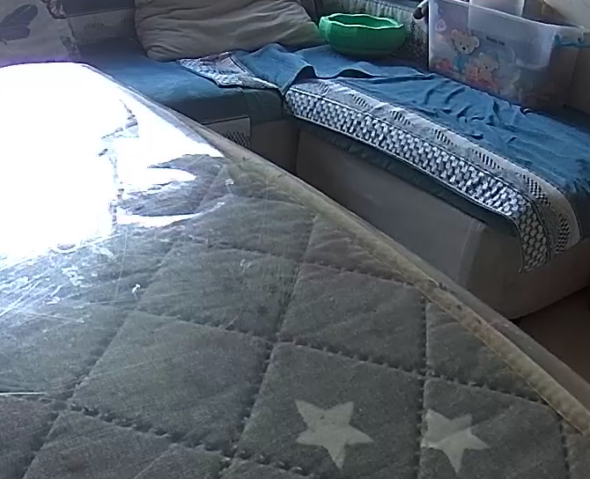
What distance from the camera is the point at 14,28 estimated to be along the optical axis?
5.489 feet

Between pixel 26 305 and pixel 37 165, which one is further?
pixel 37 165

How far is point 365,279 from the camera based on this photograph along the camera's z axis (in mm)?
254

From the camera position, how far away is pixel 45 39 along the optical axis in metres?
1.736

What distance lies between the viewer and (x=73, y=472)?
0.507 ft

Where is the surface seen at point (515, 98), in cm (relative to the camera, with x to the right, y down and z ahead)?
(61.4, -40.5, 171.8)

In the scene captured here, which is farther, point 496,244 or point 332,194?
point 332,194

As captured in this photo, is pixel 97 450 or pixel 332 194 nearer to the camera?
pixel 97 450

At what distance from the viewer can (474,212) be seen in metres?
1.316

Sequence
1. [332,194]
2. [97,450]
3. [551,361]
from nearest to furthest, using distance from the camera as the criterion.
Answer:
[97,450], [551,361], [332,194]

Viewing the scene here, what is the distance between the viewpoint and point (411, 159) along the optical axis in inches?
55.86

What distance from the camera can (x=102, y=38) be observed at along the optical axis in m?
1.965

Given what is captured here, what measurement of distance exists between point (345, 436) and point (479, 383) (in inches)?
2.20

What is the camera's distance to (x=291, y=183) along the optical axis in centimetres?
32.8

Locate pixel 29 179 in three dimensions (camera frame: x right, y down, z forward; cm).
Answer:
(-13.2, -3.4, 31.2)

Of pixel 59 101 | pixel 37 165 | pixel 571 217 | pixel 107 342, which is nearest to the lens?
pixel 107 342

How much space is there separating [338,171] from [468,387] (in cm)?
143.9

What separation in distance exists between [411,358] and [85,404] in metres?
0.107

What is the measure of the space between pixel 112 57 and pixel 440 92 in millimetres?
948

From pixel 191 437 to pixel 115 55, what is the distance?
1898mm

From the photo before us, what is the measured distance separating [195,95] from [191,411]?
4.766ft

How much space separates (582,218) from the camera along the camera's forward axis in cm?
128.7

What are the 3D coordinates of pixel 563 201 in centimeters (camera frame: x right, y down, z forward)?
(54.5, -9.5, 125.3)
